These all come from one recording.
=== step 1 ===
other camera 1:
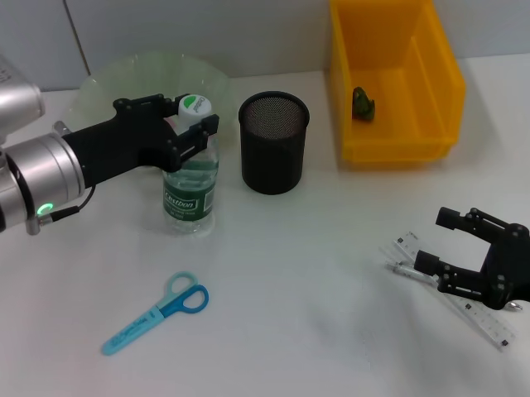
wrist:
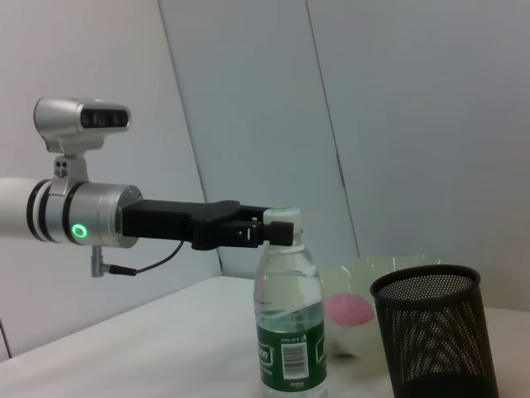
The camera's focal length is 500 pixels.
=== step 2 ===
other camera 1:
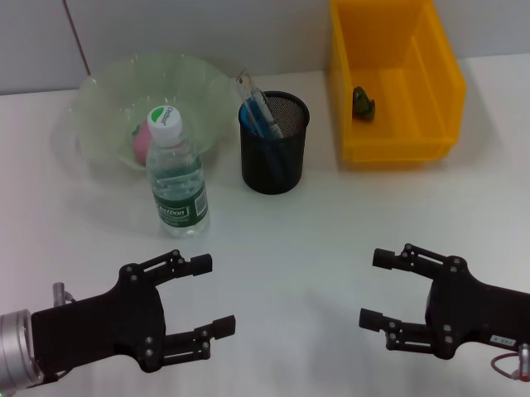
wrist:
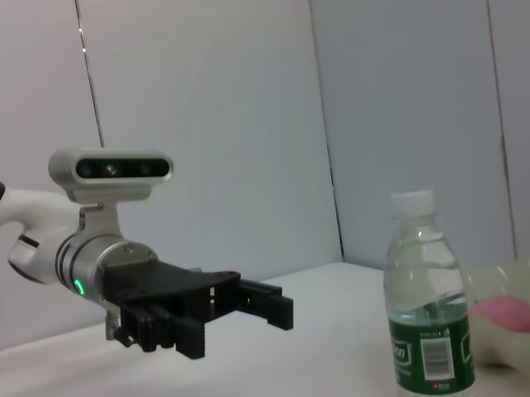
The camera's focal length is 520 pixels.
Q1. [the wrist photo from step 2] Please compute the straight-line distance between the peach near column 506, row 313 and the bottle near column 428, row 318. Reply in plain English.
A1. Straight-line distance, the peach near column 506, row 313 to the bottle near column 428, row 318: 124 mm.

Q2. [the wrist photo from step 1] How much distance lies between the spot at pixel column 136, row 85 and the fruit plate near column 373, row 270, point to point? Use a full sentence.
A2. The distance separating the spot at pixel column 136, row 85 and the fruit plate near column 373, row 270 is roughly 569 mm.

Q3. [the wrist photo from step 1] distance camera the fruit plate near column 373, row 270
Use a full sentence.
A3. The estimated depth of the fruit plate near column 373, row 270 from the camera is 649 mm.

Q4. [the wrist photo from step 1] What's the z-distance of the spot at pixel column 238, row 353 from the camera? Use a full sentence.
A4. Relative to the camera, the spot at pixel column 238, row 353 sits at a depth of 602 mm.

